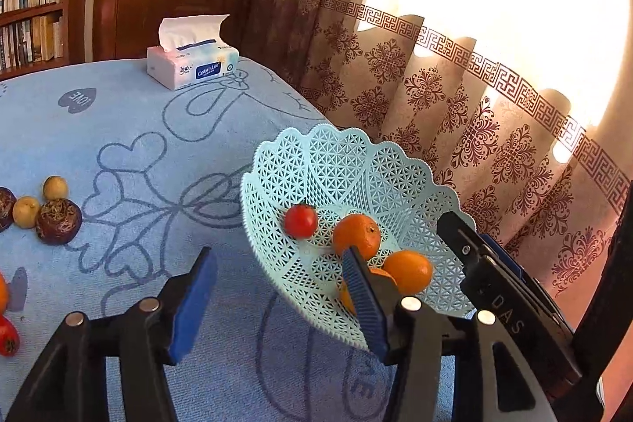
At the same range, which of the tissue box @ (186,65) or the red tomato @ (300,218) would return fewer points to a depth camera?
the red tomato
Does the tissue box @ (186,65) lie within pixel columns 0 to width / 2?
yes
